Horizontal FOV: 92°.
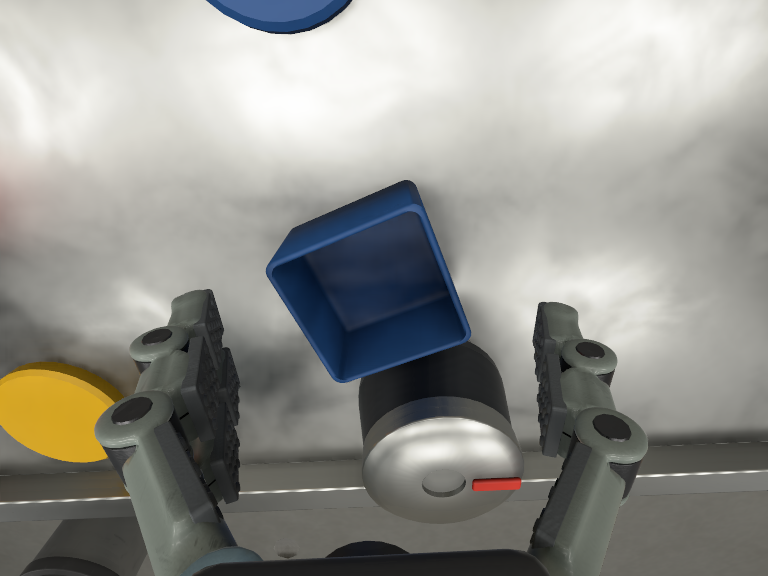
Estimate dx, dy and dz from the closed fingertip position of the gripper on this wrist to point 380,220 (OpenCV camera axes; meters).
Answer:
(0.000, -0.044, 0.008)

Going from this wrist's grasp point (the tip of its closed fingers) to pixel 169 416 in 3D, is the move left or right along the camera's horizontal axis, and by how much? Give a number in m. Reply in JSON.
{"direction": "left", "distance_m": 0.046}

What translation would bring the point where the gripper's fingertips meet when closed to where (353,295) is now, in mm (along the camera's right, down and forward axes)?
(-17, -12, 76)

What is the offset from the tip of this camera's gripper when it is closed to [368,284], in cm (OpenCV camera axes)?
(-0.8, -1.8, 7.3)

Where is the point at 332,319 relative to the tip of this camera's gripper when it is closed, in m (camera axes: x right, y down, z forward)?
(-0.029, 0.002, 0.072)

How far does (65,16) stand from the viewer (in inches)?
6.38

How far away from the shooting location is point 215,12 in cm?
16.1

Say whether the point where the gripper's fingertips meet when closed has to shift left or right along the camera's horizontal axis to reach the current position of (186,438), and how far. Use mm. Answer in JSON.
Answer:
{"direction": "left", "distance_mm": 46}

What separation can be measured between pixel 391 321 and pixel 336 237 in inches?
3.18

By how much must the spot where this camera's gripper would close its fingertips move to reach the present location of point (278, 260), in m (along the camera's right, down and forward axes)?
(-0.044, -0.028, 0.017)

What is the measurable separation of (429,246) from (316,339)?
7.9 centimetres

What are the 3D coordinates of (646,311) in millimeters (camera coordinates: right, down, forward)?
(164, 15, 233)

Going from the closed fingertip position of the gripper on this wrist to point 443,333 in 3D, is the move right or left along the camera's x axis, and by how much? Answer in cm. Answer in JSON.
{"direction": "right", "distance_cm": 3.2}

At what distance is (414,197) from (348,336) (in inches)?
3.99

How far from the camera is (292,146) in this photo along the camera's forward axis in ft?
0.613

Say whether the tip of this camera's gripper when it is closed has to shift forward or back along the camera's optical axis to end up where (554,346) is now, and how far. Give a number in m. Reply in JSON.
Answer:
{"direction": "back", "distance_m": 0.026}

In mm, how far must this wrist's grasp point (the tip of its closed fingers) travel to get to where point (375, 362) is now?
54

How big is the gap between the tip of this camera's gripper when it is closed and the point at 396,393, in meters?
0.079

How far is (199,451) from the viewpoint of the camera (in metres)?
0.103

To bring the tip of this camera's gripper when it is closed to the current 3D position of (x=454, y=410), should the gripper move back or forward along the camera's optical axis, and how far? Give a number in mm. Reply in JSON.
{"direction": "forward", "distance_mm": 45}
